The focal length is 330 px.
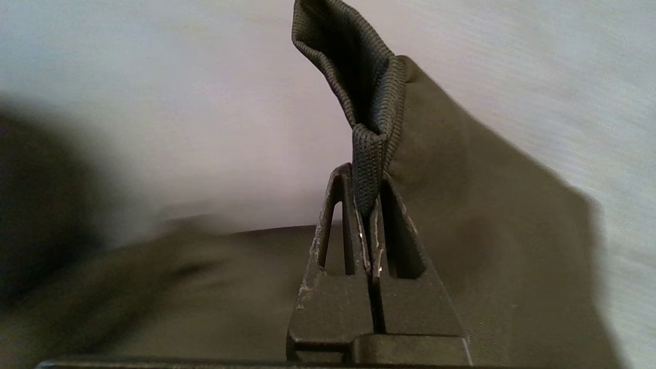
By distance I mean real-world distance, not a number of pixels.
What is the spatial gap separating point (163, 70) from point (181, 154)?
0.079m

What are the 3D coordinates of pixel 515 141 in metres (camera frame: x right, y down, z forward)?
(0.164, -0.039, 0.288)

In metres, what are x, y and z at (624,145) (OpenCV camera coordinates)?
(0.260, -0.036, 0.287)

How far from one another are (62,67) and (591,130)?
1.582 ft

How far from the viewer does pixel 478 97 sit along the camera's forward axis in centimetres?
29.5

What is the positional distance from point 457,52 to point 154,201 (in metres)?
0.308

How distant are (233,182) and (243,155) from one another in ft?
0.085

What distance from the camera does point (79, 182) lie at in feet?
0.930

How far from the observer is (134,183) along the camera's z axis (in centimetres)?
29.7

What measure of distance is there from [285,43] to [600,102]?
289 millimetres

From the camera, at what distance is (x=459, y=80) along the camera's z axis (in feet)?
0.975

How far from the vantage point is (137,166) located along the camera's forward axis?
29.7cm

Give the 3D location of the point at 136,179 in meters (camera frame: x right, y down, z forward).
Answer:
(-0.175, -0.005, 0.297)

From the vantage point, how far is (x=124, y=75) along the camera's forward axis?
0.982 feet

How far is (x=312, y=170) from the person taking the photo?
293 millimetres

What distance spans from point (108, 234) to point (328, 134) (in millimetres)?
212

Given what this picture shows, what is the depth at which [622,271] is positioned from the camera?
0.281 m

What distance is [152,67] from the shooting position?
300 mm
